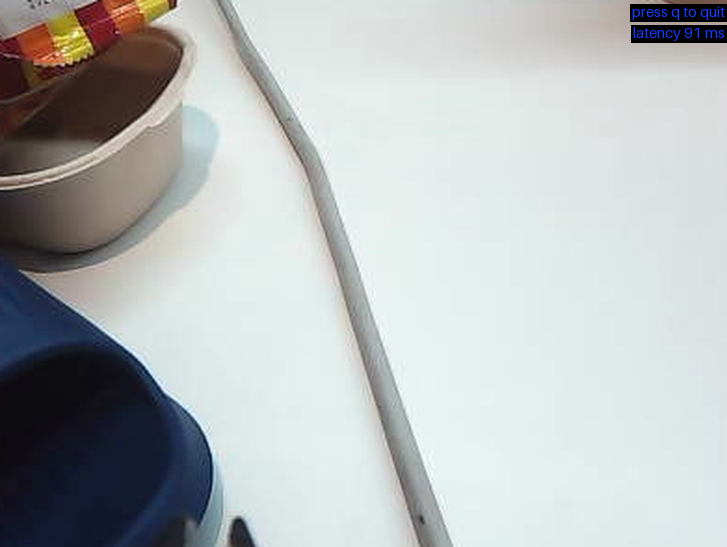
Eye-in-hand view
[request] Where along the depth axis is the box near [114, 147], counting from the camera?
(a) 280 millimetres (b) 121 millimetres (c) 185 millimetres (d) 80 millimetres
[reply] a
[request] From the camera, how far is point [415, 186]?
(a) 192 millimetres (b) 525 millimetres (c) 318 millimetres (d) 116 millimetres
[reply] c
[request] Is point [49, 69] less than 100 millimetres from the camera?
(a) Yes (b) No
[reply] b
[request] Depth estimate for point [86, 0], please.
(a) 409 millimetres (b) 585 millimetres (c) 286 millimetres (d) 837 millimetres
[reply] c
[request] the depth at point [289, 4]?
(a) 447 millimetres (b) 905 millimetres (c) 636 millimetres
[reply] a
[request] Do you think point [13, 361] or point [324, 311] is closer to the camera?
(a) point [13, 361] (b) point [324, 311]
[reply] a
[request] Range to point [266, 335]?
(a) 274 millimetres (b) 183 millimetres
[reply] a
